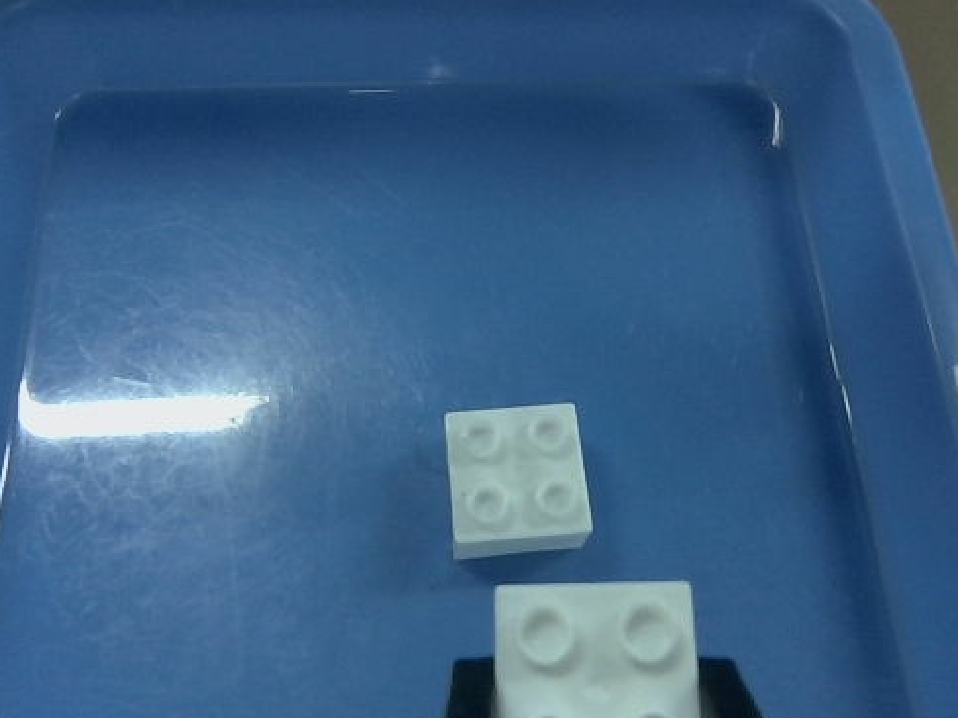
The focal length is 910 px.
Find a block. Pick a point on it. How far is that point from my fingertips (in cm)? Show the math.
Where the fingertips would meet: at (593, 715), depth ≈ 16.0 cm
Block: at (597, 709), depth ≈ 14.3 cm
Ahead = object depth − fingertip depth = 14.3 − 16.0 = -1.7 cm
Right of the fingertips ≈ -0.1 cm
Down from the fingertips ≈ -0.7 cm
Total distance = √(ahead² + right² + down²) = √((-1.7)² + (-0.1)² + (-0.7)²) = 1.8 cm
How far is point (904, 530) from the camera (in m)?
0.227
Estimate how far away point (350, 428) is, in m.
0.237
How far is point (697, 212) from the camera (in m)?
0.269
